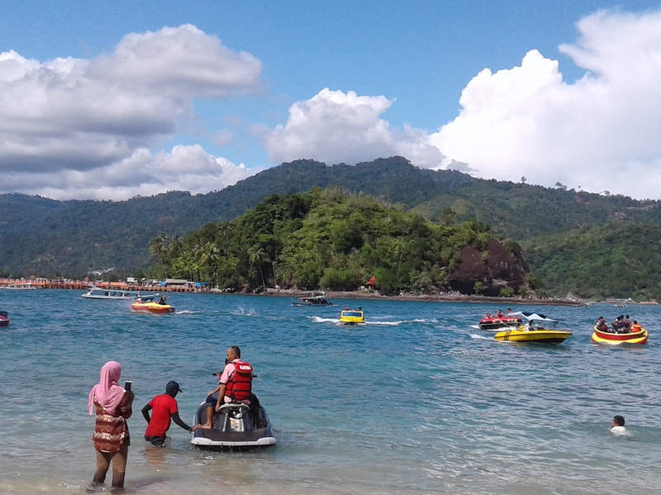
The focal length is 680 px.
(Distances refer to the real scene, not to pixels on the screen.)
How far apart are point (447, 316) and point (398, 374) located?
5243 cm

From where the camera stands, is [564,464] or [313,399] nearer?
[564,464]

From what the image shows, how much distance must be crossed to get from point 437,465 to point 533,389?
10.2 meters

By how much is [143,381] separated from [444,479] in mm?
12100

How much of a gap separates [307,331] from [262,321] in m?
11.9

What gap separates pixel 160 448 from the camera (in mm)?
12306

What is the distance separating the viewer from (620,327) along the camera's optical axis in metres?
41.0

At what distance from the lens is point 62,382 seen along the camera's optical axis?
1940cm

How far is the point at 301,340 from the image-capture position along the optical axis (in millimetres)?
37486

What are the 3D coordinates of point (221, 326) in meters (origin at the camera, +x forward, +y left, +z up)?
(47.26, 7.50, -5.50)

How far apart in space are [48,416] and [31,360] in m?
10.4

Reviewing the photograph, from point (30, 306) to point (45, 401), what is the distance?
189 feet

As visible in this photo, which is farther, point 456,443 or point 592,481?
point 456,443

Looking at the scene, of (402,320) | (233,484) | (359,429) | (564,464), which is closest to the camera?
(233,484)

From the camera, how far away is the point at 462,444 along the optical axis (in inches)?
534

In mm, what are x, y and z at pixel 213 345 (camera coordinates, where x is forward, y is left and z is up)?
(33195, 5659, -4737)

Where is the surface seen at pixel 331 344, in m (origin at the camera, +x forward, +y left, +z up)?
(36.20, -0.07, -5.16)

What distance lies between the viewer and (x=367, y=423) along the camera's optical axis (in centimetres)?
1535

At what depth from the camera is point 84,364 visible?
2349 cm

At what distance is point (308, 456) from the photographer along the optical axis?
39.9 ft

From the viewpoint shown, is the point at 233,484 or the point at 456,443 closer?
the point at 233,484

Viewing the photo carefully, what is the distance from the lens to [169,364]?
80.3 feet

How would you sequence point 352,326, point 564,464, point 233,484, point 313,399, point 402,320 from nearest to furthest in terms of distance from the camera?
1. point 233,484
2. point 564,464
3. point 313,399
4. point 352,326
5. point 402,320
